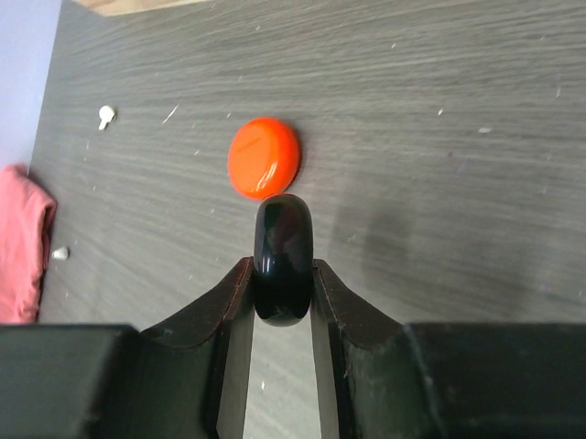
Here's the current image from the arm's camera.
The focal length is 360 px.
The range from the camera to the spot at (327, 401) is 8 cm.
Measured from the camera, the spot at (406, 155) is 17 cm away.
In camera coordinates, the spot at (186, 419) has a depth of 6 cm.
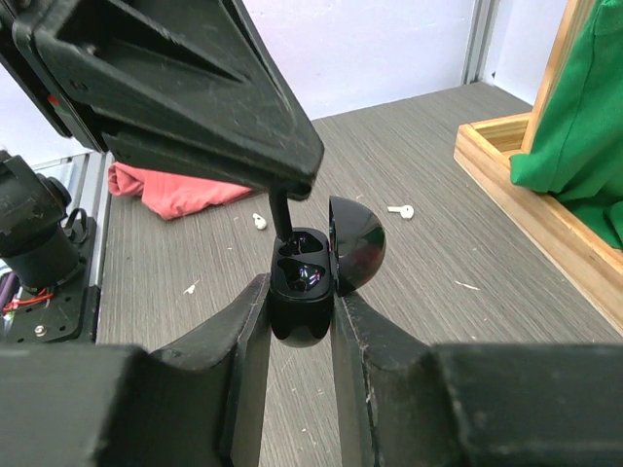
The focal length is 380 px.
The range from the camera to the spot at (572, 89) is 30 cm.
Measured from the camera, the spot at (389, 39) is 70 cm away.
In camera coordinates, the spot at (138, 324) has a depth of 39 cm.
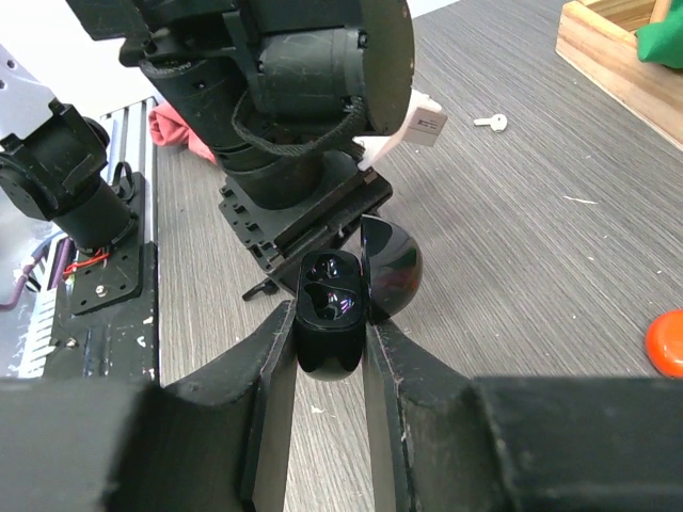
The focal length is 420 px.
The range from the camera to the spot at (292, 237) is 26 cm.
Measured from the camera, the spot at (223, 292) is 37 cm away.
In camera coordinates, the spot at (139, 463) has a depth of 4 cm.
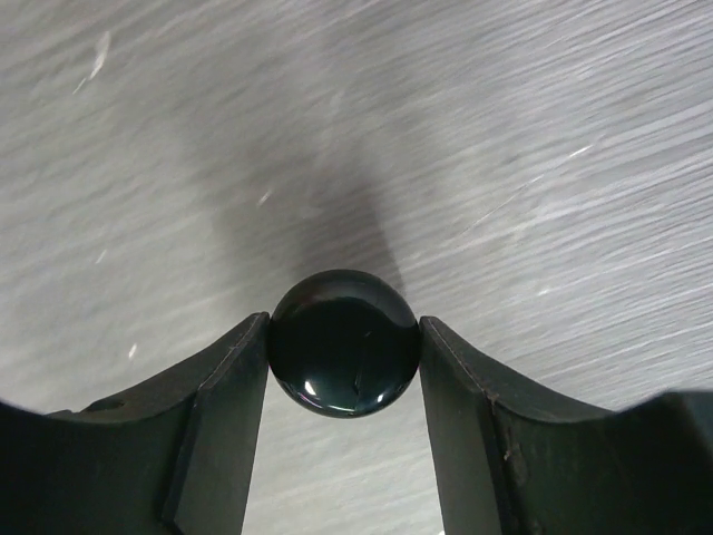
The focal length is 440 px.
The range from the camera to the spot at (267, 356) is 14 cm.
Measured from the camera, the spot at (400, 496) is 20 cm away.
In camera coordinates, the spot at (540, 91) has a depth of 15 cm.
